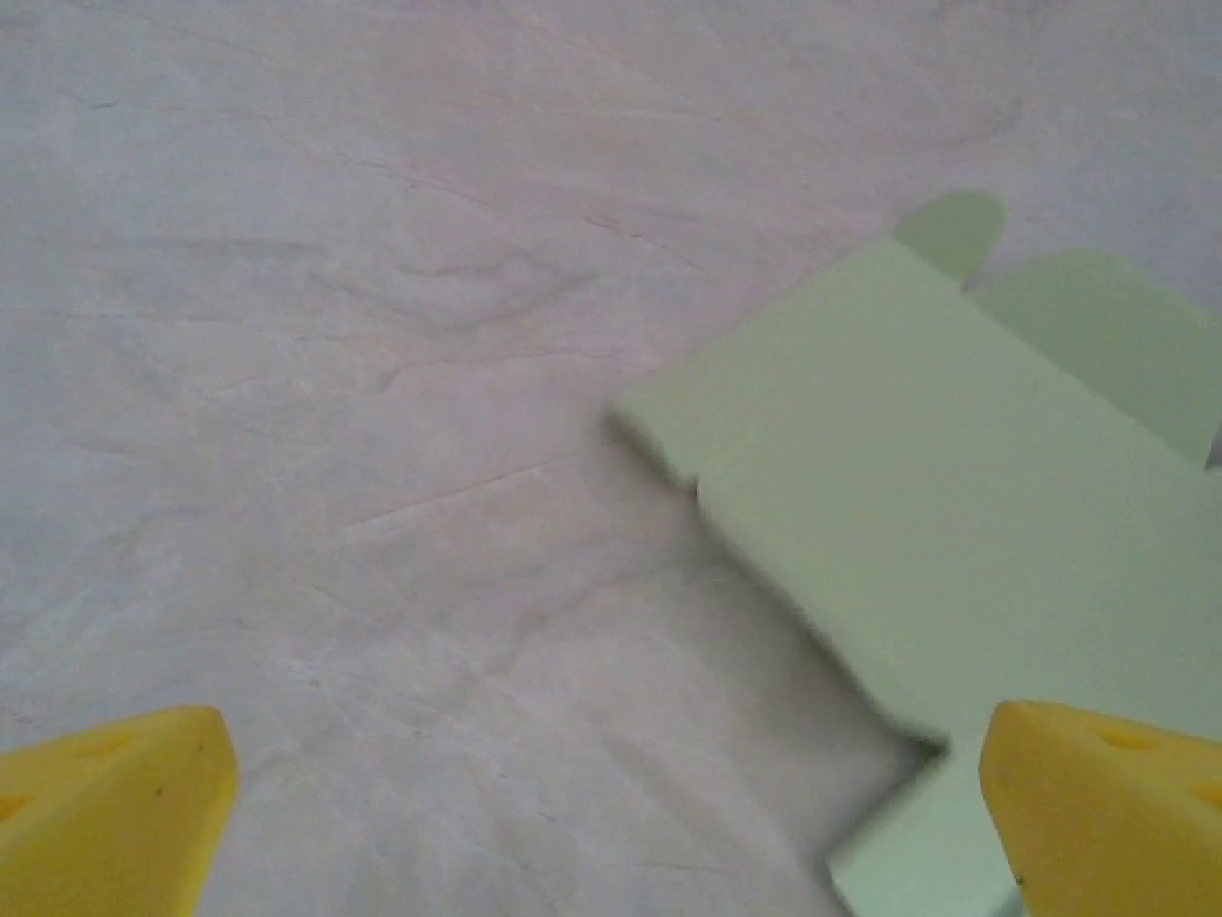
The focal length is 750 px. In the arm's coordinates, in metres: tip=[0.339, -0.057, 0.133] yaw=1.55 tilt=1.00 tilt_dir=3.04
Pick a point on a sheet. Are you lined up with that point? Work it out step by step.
Sheet: at (955, 516)
Going straight down, the gripper lands at: (551, 828)
Error right in the image ≈ 0.130 m
Error up in the image ≈ 0.093 m
Image right, in the arm's axes = (cos(yaw), sin(yaw)) = (cos(1.55), sin(1.55)) = (0.021, 1.000)
Image up, in the arm's axes = (-sin(yaw), cos(yaw)) = (-1.000, 0.021)
Move = error right × image right + error up × image up = 0.130 × (0.021, 1.000) + 0.093 × (-1.000, 0.021) = (-0.090, 0.132) m
Goal = tip + move = (0.339, -0.057) + (-0.090, 0.132) = (0.249, 0.075) m
Distance to move = √((-0.090)² + 0.132²) = 0.160 m
Lined up (within 0.02 m)? 0.160 ≥ 0.02, so no
